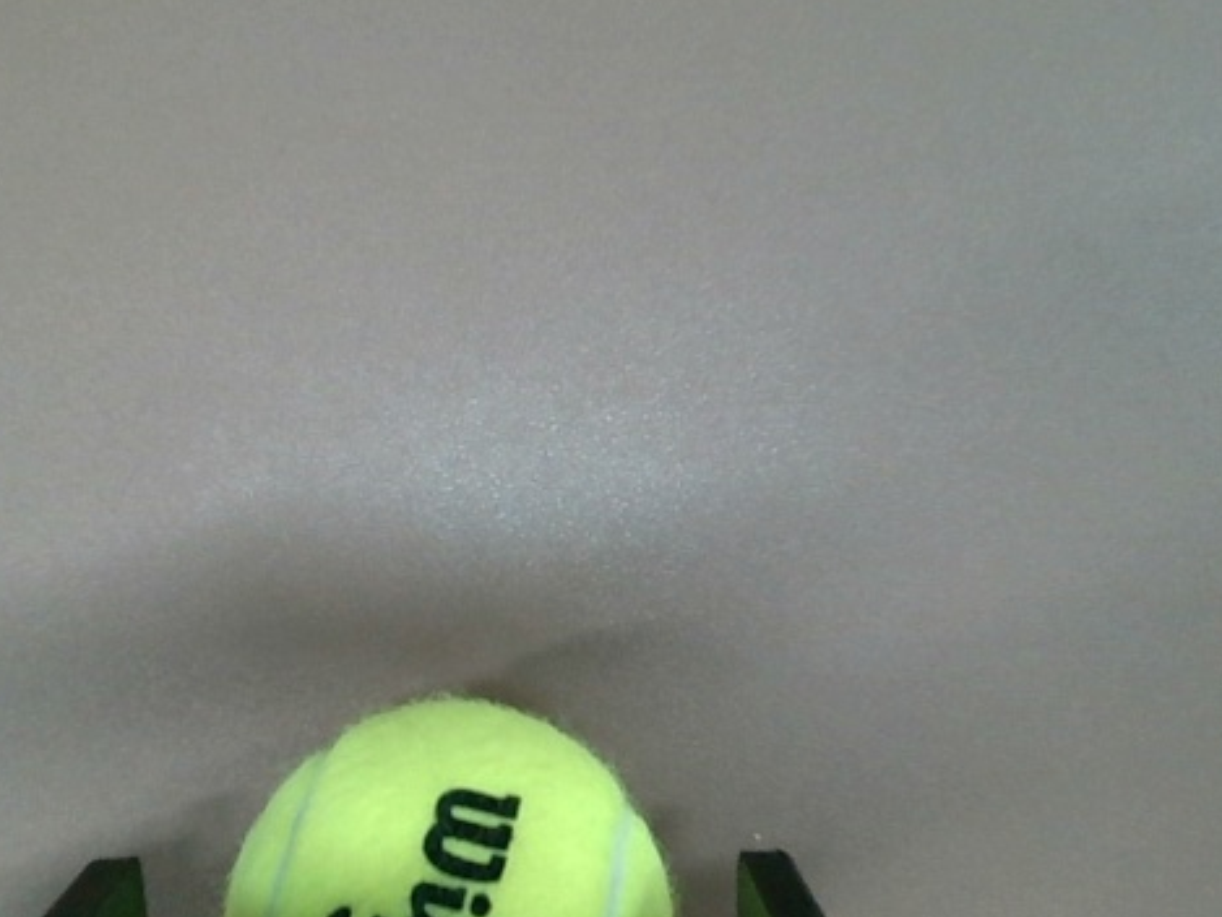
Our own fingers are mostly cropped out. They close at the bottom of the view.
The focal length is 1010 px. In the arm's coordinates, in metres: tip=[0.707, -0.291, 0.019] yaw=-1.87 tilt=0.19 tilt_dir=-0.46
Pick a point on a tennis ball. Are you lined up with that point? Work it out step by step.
Tennis ball: pixel (449, 910)
Spot straight below the gripper: (444, 889)
Error right in the picture ≈ 0.001 m
Error up in the picture ≈ 0.006 m, ignoring height (the point only appears below the landing spot because of the viewpoint)
Picture right, in the arm's axes = (cos(yaw), sin(yaw)) = (cos(-1.87), sin(-1.87)) = (-0.295, -0.956)
Picture up, in the arm's axes = (-sin(yaw), cos(yaw)) = (0.956, -0.295)
Move = error right × picture right + error up × picture up = 0.001 × (-0.295, -0.956) + 0.006 × (0.956, -0.295) = (0.005, -0.003) m
New position = tip + move = (0.707, -0.291) + (0.005, -0.003) = (0.712, -0.294) m
Distance to move = √(0.005² + (-0.003)²) = 0.006 m
Lined up (within 0.02 m)? 0.006 < 0.02, so yes
